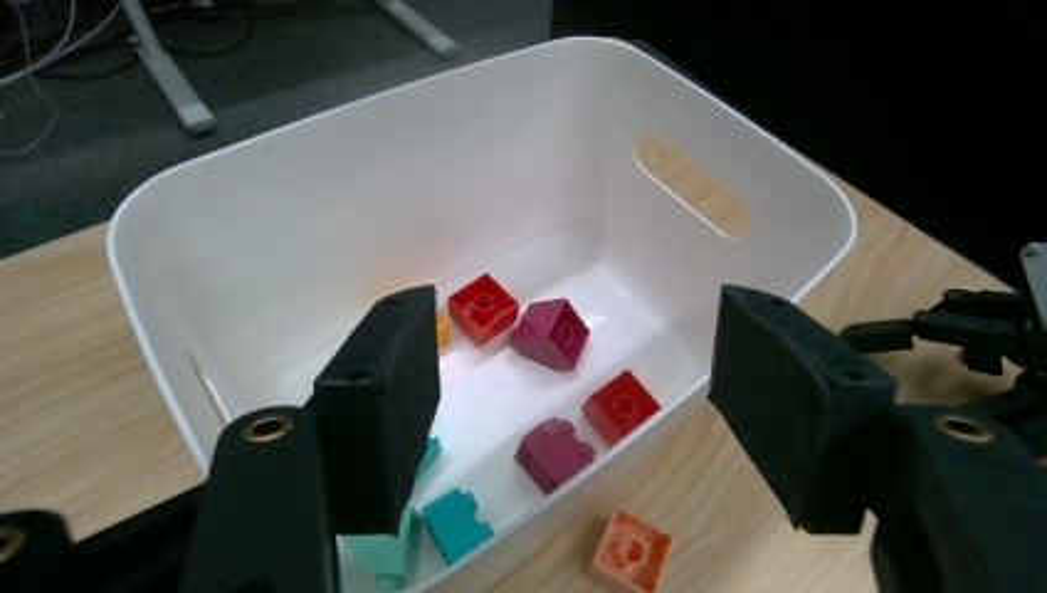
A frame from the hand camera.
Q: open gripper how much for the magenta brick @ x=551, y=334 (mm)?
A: 39 mm wide.
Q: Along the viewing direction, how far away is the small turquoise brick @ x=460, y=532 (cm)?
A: The small turquoise brick @ x=460, y=532 sits about 24.9 cm away.
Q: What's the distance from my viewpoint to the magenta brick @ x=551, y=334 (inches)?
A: The camera is 12.3 in from the magenta brick @ x=551, y=334.
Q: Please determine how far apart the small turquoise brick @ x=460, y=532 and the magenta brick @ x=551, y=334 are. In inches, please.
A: Approximately 4.6 in.
